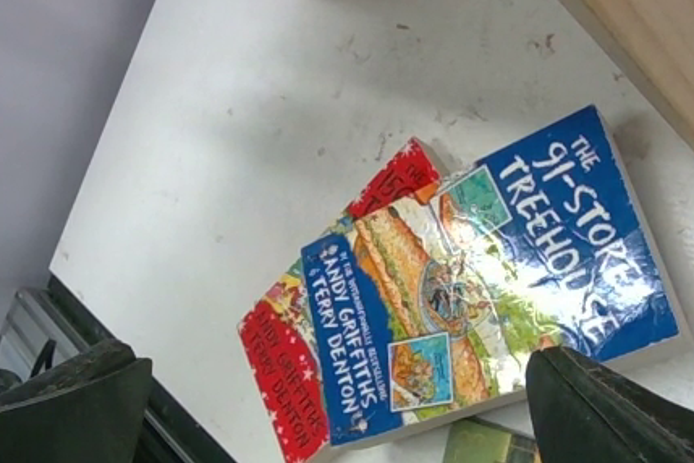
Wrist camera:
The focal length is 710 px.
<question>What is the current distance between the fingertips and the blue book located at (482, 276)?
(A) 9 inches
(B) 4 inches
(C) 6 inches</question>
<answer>A</answer>
